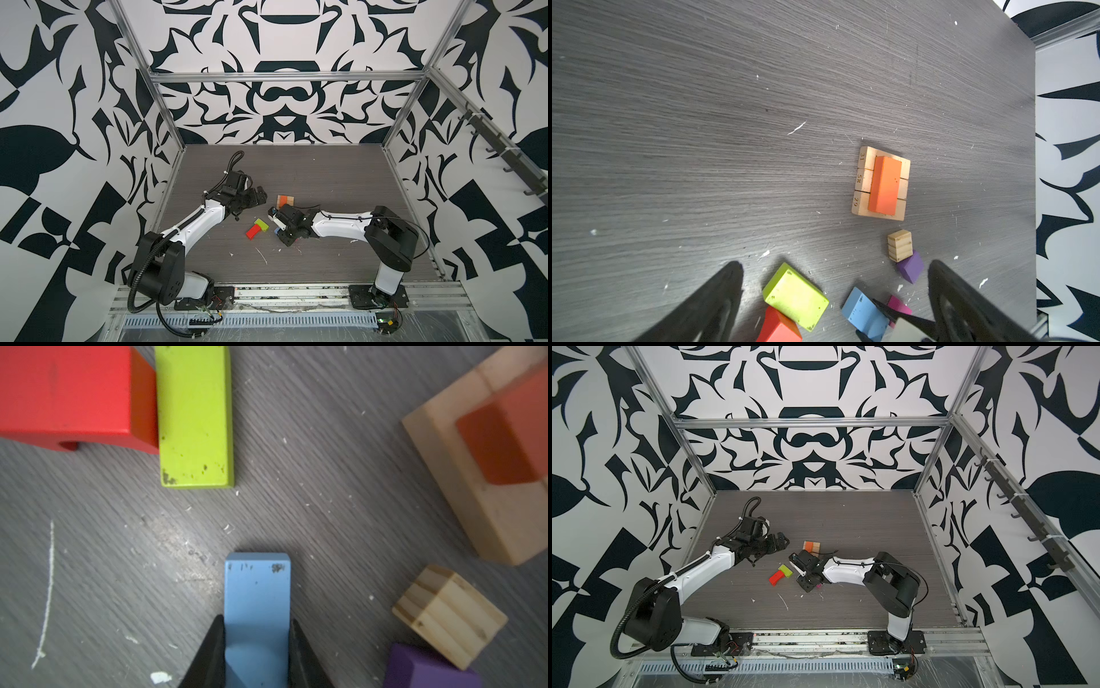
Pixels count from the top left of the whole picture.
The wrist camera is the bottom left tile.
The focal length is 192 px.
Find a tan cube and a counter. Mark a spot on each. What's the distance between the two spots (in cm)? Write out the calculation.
Tan cube: pixel (447, 618), depth ≈ 8.2 cm
Counter: pixel (296, 465), depth ≈ 9.6 cm
Offset across the image ≈ 9.1 cm
Depth offset = 9.6 - 8.2 = 1.4 cm
Total distance = √(offset across the image² + depth offset²) = √(9.1² + 1.4²) = 9.2 cm
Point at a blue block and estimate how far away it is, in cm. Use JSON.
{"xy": [257, 597], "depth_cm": 7.9}
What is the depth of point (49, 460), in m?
0.101
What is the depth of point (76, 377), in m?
0.069
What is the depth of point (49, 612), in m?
0.105
